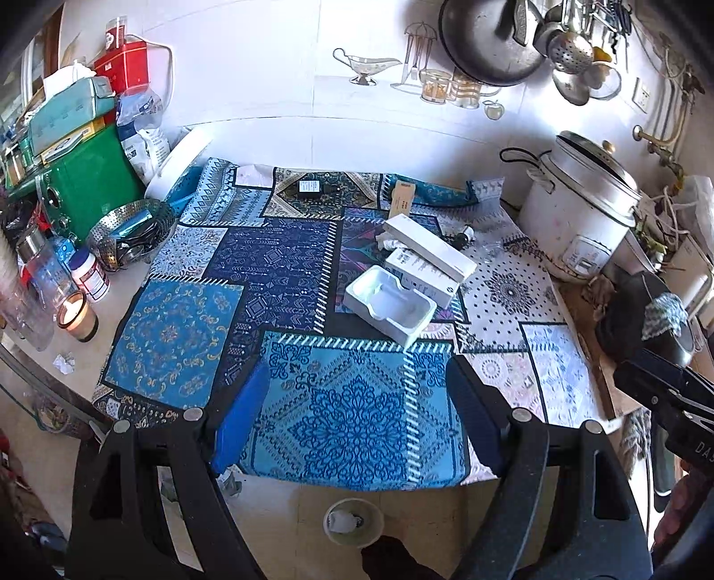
Give the pixel coordinates of a white tray.
Answer: [391, 308]
At which pixel can you see a patchwork cloth, and how far away, in cm?
Answer: [188, 348], 30 centimeters
Find the rice cooker and give the pixel.
Answer: [580, 210]
